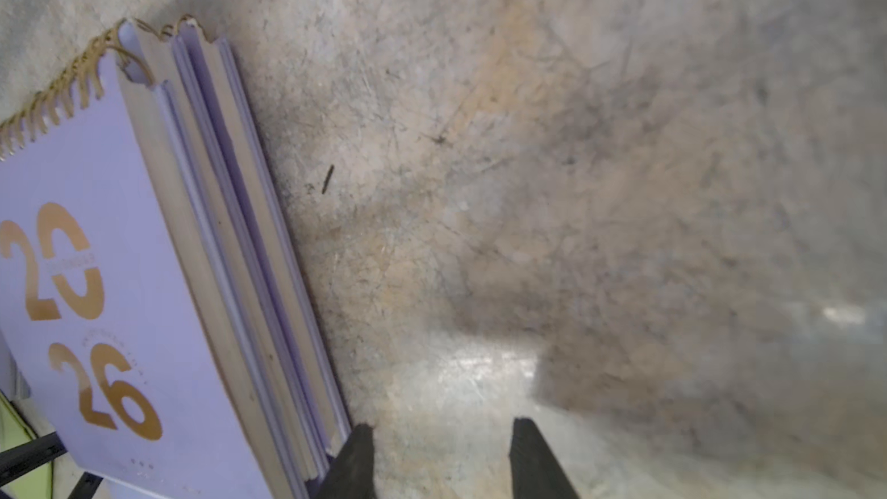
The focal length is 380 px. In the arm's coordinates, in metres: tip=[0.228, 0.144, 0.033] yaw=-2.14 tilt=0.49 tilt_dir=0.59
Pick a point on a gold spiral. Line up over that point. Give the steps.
Gold spiral: pixel (1, 140)
Going straight down, the gripper lands at: (471, 392)
Error right in the image ≈ -0.142 m
Error up in the image ≈ 0.068 m
Image right, in the arm's axes = (cos(yaw), sin(yaw)) = (cos(-2.14), sin(-2.14)) = (-0.539, -0.842)
Image up, in the arm's axes = (-sin(yaw), cos(yaw)) = (0.842, -0.539)
Move = error right × image right + error up × image up = -0.142 × (-0.539, -0.842) + 0.068 × (0.842, -0.539) = (0.134, 0.083) m
New position = tip + move = (0.228, 0.144) + (0.134, 0.083) = (0.362, 0.227) m
Distance to move = √(0.134² + 0.083²) = 0.158 m
Already lined up (within 0.02 m)? 0.158 ≥ 0.02, so no
